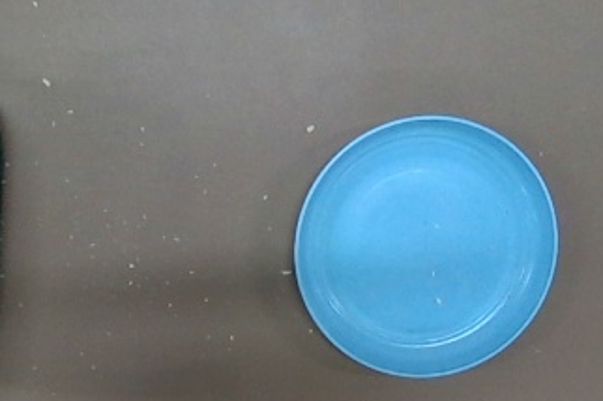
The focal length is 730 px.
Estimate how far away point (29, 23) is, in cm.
52.1
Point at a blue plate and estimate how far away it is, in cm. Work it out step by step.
Location: (426, 235)
Endpoints: (296, 247), (557, 247)
Span in the image = 557 - 296 = 261 px
Actual span ≈ 19.7 cm
Distance = focal length × actual span / span in the image = 730 × 19.7 / 261 = 55.1 cm
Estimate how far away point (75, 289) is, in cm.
56.4
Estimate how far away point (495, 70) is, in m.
0.540
